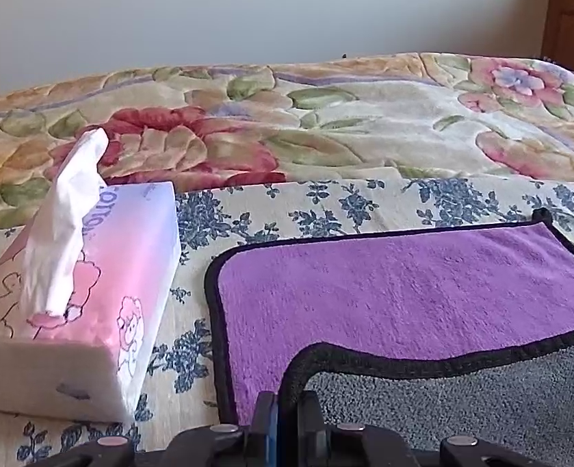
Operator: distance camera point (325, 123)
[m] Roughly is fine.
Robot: 0.60 m.
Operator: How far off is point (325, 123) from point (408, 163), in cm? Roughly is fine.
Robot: 14 cm.
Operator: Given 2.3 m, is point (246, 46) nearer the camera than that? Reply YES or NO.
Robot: YES.
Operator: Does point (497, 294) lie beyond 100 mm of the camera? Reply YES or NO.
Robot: YES.
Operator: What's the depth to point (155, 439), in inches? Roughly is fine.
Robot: 8 in.
